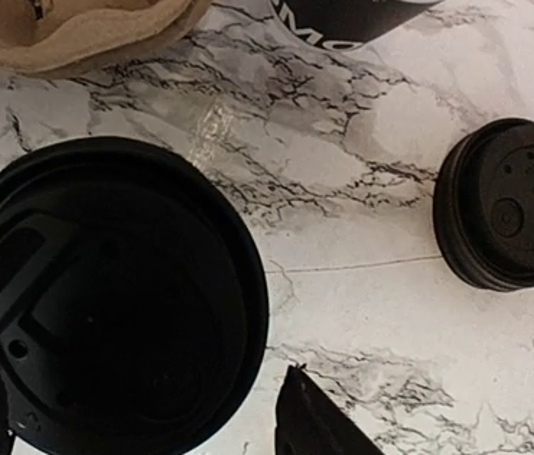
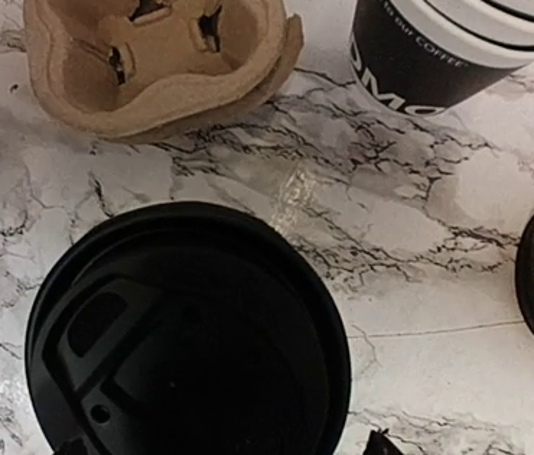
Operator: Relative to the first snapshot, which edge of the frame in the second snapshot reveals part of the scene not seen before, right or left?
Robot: left
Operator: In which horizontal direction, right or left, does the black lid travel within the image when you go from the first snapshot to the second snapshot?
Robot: right
